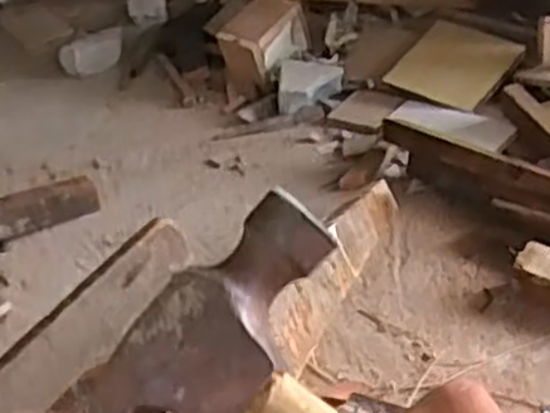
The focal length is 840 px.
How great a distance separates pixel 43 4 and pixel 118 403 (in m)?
2.169

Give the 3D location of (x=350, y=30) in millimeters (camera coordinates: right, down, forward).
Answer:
(166, -375, 1833)

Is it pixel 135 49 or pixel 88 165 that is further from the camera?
pixel 135 49

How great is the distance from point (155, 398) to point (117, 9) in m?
2.053

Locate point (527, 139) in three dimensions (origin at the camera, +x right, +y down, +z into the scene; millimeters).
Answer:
(441, -118, 1437)

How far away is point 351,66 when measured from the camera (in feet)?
5.791

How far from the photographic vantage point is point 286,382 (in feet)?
0.899

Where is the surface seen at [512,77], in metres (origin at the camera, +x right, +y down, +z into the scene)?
(0.459, -0.249, 1.602)

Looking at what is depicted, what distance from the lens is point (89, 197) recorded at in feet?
4.911

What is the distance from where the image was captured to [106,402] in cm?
27.6

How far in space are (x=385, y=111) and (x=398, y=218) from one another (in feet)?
1.081

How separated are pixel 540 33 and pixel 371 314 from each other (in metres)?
0.812

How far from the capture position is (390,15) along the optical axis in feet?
6.232

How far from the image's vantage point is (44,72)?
202.7 centimetres

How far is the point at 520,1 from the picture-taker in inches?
59.72

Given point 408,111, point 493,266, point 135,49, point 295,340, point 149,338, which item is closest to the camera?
point 149,338

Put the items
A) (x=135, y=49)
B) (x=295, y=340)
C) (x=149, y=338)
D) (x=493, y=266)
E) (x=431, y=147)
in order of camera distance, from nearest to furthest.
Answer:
(x=149, y=338) < (x=295, y=340) < (x=493, y=266) < (x=431, y=147) < (x=135, y=49)

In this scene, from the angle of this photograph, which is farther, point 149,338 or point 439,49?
point 439,49

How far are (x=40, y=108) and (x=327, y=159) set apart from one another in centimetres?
68.3

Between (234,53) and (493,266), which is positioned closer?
(493,266)

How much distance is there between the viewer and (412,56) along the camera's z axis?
1723 mm

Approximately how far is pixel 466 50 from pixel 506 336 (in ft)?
2.407

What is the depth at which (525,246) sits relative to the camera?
1.193m
